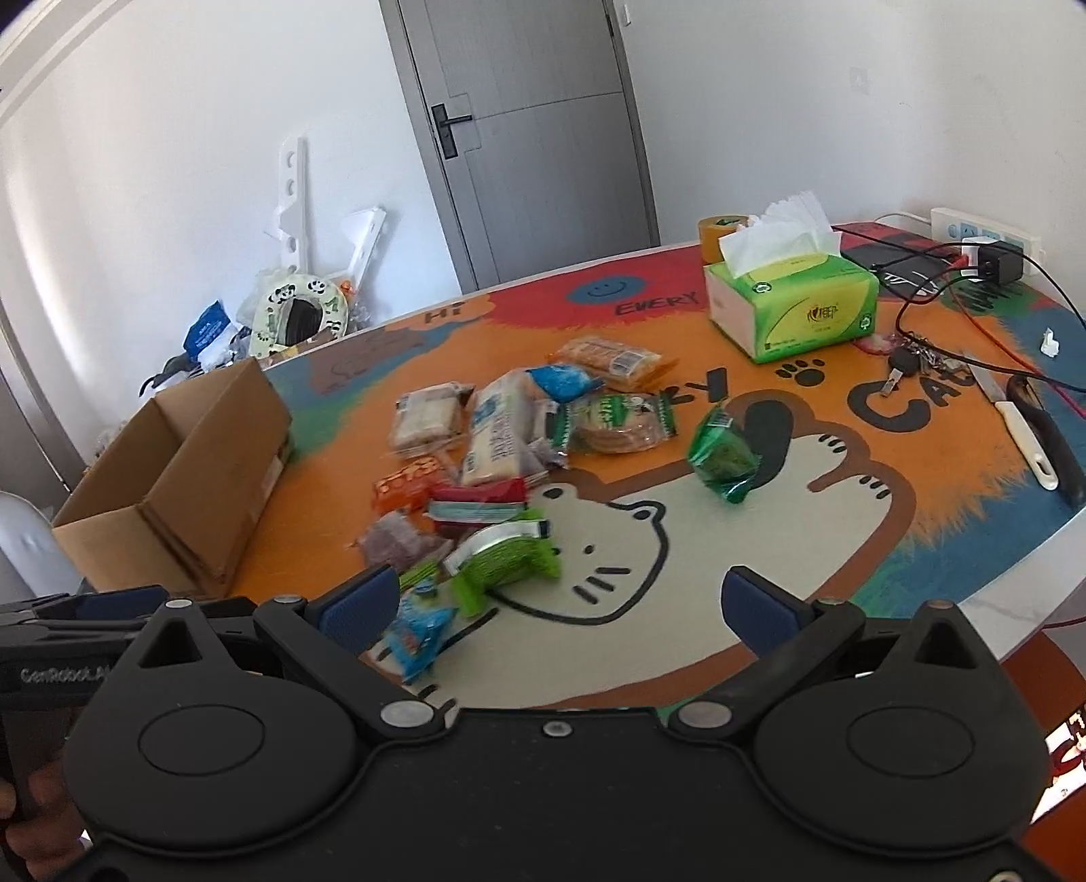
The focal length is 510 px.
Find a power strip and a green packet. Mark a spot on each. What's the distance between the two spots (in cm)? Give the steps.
Power strip: at (951, 224), depth ~ 48.7 cm
Green packet: at (721, 457), depth ~ 26.5 cm
Gap in the image plane ~ 54.7 cm
Depth gap = 48.7 - 26.5 = 22.2 cm
Straight-line distance = sqrt(gap in the image plane**2 + depth gap**2) = sqrt(54.7**2 + 22.2**2) = 59.0 cm
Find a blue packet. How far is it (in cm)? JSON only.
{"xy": [563, 384], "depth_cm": 37.2}
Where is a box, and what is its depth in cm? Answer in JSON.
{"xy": [812, 301], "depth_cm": 35.4}
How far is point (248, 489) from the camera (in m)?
0.342
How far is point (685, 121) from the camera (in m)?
1.321
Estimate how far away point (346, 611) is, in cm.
10.3
